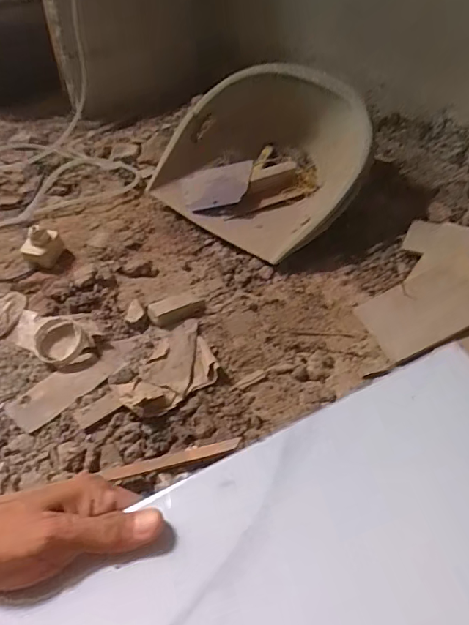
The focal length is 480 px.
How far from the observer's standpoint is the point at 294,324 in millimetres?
853

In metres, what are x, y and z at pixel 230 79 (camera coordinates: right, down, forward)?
(-0.010, -0.583, 1.191)

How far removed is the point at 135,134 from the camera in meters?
1.409

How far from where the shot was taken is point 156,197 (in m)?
1.133

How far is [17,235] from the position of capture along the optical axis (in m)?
1.005

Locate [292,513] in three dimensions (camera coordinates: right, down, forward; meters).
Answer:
(0.036, 0.126, 0.304)

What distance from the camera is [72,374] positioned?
737 mm

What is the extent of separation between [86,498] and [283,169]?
37.46 inches

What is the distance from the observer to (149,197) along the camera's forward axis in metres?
1.135

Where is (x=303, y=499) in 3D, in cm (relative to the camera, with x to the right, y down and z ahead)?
(4.4, 11.9, 30.7)

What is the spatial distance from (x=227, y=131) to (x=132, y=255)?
1.383 ft

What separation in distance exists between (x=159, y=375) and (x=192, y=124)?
67.0 cm

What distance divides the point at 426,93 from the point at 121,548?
4.471 feet

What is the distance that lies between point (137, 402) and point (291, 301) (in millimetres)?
358

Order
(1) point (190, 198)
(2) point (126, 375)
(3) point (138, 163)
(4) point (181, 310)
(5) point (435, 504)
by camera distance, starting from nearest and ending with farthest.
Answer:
(5) point (435, 504) → (2) point (126, 375) → (4) point (181, 310) → (1) point (190, 198) → (3) point (138, 163)

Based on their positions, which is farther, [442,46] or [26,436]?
[442,46]

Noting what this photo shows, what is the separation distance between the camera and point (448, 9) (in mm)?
1211

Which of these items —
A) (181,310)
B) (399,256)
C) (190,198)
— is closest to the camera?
(181,310)

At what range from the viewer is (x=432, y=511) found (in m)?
0.287

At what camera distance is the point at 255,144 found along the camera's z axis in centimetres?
120.7

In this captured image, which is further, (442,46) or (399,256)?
(442,46)

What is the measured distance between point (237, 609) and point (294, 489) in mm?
75

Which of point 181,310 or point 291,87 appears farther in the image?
point 291,87
